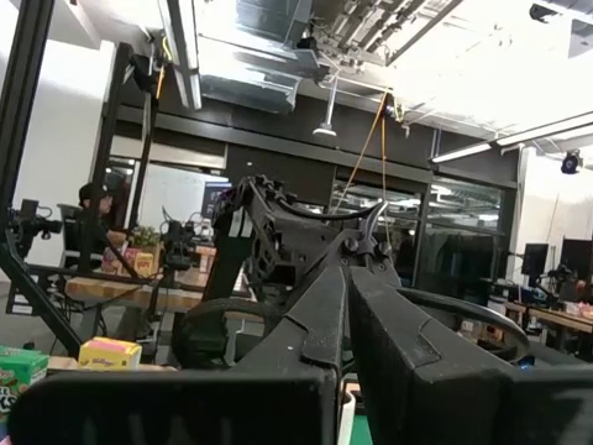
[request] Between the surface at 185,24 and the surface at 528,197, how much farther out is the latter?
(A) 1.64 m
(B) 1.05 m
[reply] A
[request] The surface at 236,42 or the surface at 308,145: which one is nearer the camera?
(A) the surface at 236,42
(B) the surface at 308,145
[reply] A
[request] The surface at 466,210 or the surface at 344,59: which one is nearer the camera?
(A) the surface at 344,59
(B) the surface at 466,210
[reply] A
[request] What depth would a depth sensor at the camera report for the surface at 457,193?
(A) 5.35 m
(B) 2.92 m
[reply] A
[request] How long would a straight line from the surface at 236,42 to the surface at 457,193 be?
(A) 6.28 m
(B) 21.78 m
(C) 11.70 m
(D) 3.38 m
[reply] D
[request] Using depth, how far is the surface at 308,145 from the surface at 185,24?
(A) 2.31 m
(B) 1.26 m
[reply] A
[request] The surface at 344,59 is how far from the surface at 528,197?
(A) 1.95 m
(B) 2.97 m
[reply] B
